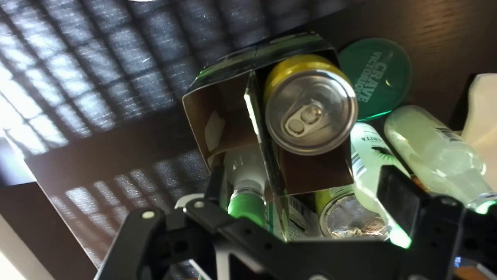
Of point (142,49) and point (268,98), point (142,49) is lower.
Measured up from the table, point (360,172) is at 8.6 cm.
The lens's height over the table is 29.9 cm.
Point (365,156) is 7.2 cm above the table.
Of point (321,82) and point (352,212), point (352,212) is lower.
